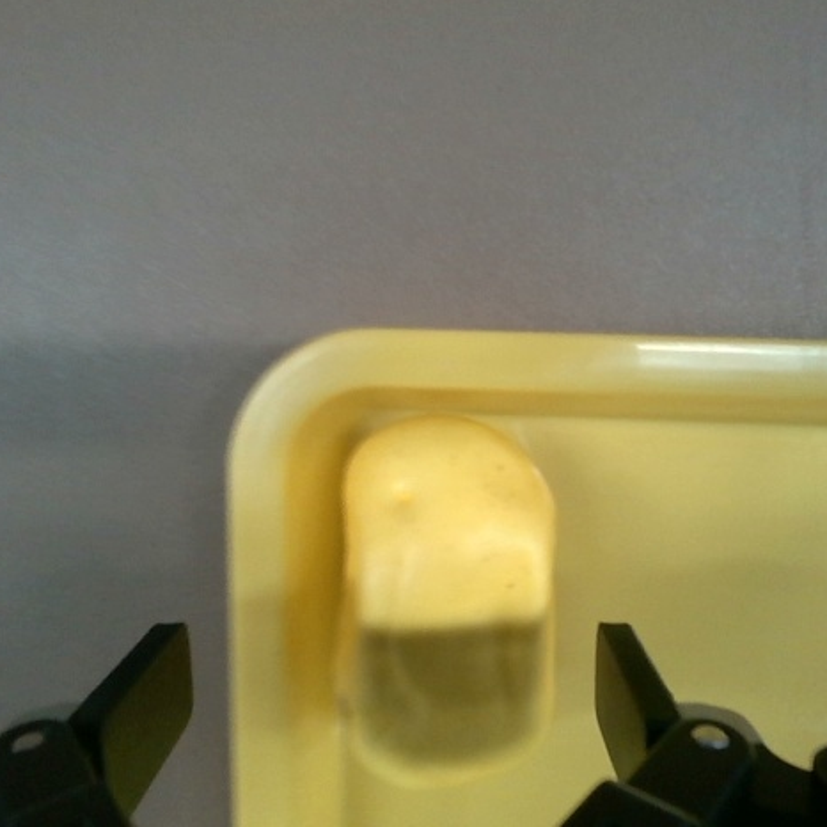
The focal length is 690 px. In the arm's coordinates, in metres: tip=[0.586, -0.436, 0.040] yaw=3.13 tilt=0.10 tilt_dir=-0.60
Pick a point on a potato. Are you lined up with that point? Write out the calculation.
Potato: at (448, 590)
Spot straight below the gripper: (401, 651)
Error right in the image ≈ 0.012 m
Error up in the image ≈ 0.016 m
Image right, in the arm's axes = (cos(yaw), sin(yaw)) = (cos(3.13), sin(3.13)) = (-1.000, 0.012)
Image up, in the arm's axes = (-sin(yaw), cos(yaw)) = (-0.012, -1.000)
Move = error right × image right + error up × image up = 0.012 × (-1.000, 0.012) + 0.016 × (-0.012, -1.000) = (-0.012, -0.016) m
Target = tip + move = (0.586, -0.436) + (-0.012, -0.016) = (0.574, -0.452) m
Distance to move = √((-0.012)² + (-0.016)²) = 0.02000 m
Lined up (within 0.02 m)? 0.02000 ≥ 0.02, so no
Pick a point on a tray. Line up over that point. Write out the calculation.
Tray: at (753, 579)
Spot straight below the gripper: (401, 651)
Error right in the image ≈ 0.099 m
Error up in the image ≈ 0.009 m
Image right, in the arm's axes = (cos(yaw), sin(yaw)) = (cos(3.13), sin(3.13)) = (-1.000, 0.012)
Image up, in the arm's axes = (-sin(yaw), cos(yaw)) = (-0.012, -1.000)
Move = error right × image right + error up × image up = 0.099 × (-1.000, 0.012) + 0.009 × (-0.012, -1.000) = (-0.099, -0.008) m
Target = tip + move = (0.586, -0.436) + (-0.099, -0.008) = (0.487, -0.444) m
Distance to move = √((-0.099)² + (-0.008)²) = 0.099 m
Lined up to begin with (within 0.02 m)? 0.099 ≥ 0.02, so no
